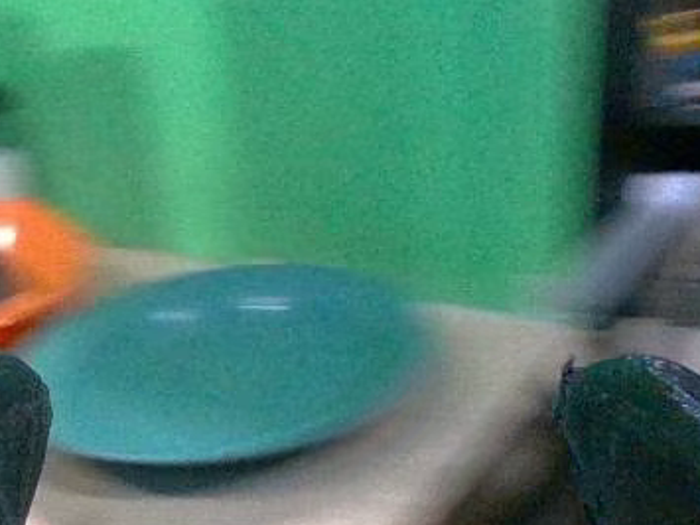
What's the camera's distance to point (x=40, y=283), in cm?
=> 53.0
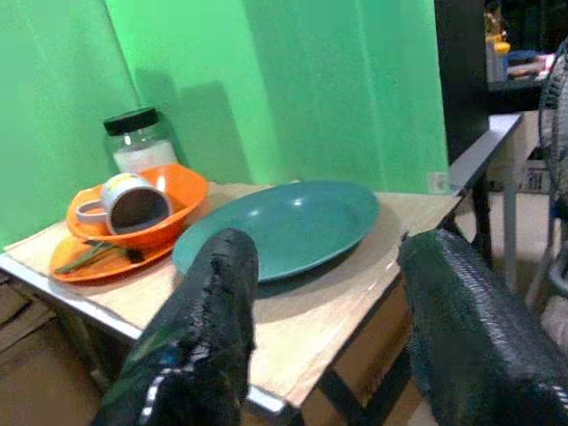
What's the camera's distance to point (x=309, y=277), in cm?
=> 39.5
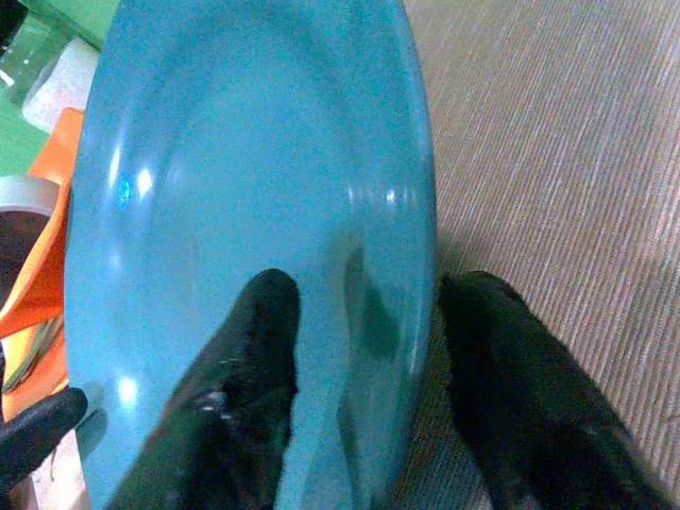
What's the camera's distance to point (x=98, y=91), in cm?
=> 21.0
